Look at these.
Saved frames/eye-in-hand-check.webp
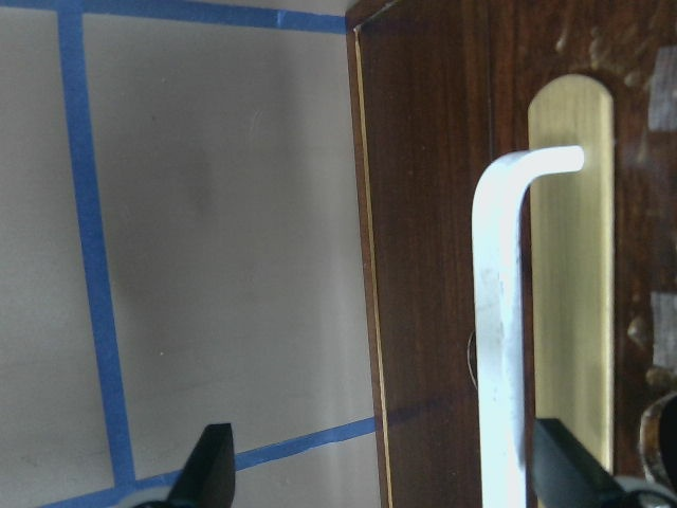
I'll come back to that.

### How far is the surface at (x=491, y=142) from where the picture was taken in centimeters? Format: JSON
{"answer_cm": 18}

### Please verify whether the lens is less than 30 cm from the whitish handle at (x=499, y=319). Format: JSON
{"answer": true}

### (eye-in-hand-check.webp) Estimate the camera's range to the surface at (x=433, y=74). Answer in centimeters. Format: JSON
{"answer_cm": 21}

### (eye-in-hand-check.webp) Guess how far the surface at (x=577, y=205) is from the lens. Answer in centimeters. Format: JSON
{"answer_cm": 15}

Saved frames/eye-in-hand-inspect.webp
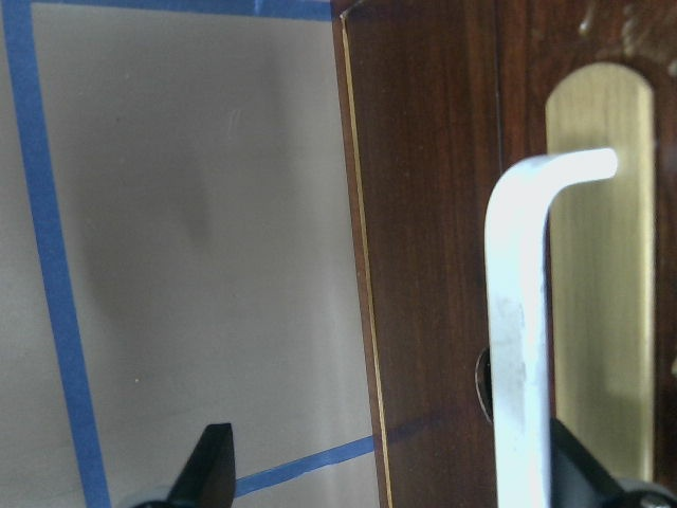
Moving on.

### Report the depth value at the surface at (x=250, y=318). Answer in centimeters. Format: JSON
{"answer_cm": 25}

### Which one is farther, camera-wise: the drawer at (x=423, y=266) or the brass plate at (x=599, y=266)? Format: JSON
{"answer": "drawer"}

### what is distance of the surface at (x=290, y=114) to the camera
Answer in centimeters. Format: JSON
{"answer_cm": 25}

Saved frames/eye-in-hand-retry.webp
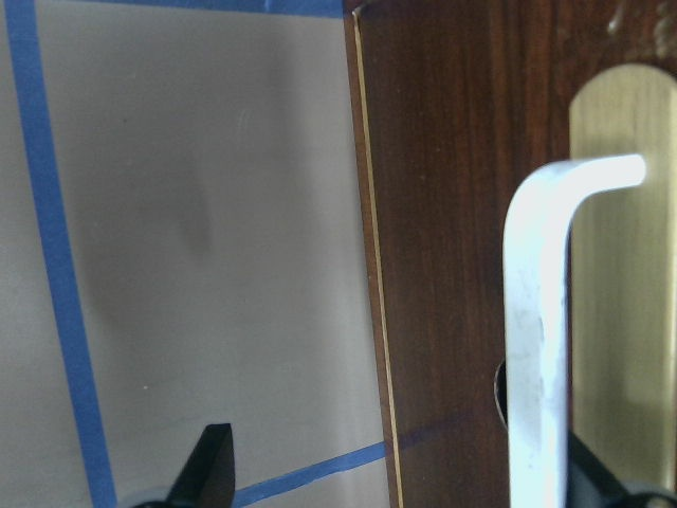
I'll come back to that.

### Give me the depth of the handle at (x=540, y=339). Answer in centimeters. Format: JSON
{"answer_cm": 11}

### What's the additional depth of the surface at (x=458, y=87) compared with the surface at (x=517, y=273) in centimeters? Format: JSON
{"answer_cm": 7}

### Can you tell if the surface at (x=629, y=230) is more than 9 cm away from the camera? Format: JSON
{"answer": true}

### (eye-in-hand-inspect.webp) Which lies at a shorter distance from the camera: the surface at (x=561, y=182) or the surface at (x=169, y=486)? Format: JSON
{"answer": "surface at (x=561, y=182)"}

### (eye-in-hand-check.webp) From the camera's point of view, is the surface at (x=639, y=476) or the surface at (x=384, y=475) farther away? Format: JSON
{"answer": "surface at (x=384, y=475)"}

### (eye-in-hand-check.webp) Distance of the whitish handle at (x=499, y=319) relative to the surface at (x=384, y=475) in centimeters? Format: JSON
{"answer_cm": 21}

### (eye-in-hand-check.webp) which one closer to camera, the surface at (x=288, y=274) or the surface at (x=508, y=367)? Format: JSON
{"answer": "surface at (x=508, y=367)"}

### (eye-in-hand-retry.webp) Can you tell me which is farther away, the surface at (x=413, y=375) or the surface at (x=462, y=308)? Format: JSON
{"answer": "surface at (x=413, y=375)"}

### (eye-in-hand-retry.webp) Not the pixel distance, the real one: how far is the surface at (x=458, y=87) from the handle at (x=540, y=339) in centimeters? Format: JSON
{"answer_cm": 10}

